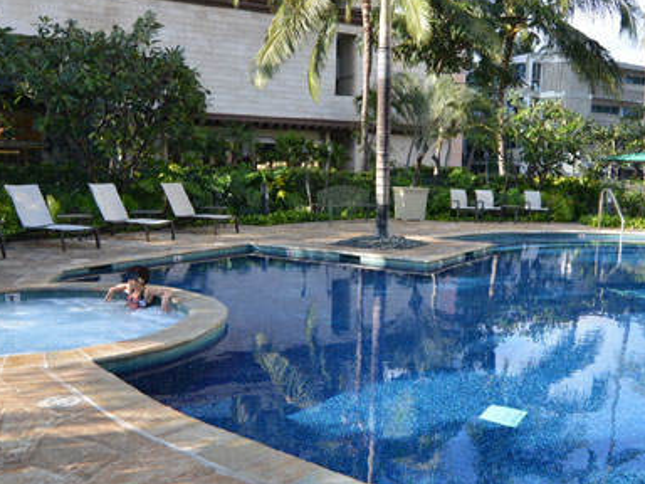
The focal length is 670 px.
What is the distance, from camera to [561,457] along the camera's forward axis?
402cm

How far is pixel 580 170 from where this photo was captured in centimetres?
2203

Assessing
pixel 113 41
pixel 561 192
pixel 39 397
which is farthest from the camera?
pixel 561 192

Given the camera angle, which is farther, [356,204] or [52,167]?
[356,204]

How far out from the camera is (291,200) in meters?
17.8

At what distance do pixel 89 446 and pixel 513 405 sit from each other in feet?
9.79

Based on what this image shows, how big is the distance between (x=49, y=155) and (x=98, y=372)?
67.9 ft

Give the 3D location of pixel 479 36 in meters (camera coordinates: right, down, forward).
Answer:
(4.48, -5.87, 19.26)

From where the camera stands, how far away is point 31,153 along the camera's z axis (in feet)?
80.5

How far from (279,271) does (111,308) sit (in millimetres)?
3538

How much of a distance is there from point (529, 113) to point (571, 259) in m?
8.97

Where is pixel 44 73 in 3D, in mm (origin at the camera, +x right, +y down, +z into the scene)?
(-5179, -3143, 12349)

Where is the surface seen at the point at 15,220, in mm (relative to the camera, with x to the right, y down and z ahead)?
(-5309, -363, 11457)

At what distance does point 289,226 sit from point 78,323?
31.6 feet

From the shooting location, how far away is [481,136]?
2036 centimetres

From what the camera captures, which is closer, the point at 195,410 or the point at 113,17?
the point at 195,410

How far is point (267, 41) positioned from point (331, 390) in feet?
52.1

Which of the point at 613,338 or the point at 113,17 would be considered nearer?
the point at 613,338

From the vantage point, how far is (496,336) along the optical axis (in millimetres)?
6800

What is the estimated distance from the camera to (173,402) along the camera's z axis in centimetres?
466

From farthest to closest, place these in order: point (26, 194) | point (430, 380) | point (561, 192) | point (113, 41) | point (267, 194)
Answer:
1. point (561, 192)
2. point (267, 194)
3. point (113, 41)
4. point (26, 194)
5. point (430, 380)

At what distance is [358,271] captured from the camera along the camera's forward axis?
10.5 m

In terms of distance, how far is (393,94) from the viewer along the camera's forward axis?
73.9ft
